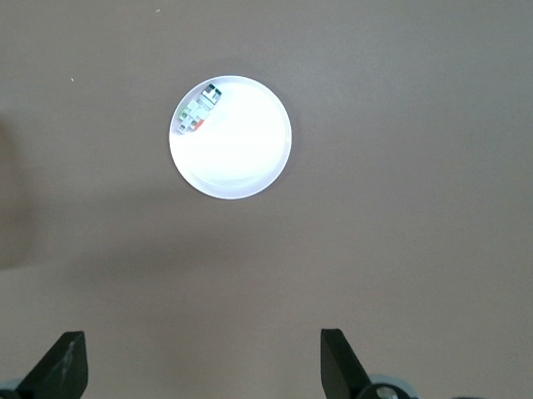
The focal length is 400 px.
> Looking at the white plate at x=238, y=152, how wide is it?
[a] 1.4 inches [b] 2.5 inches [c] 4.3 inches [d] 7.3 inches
d
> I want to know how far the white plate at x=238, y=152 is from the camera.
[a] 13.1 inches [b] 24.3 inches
b
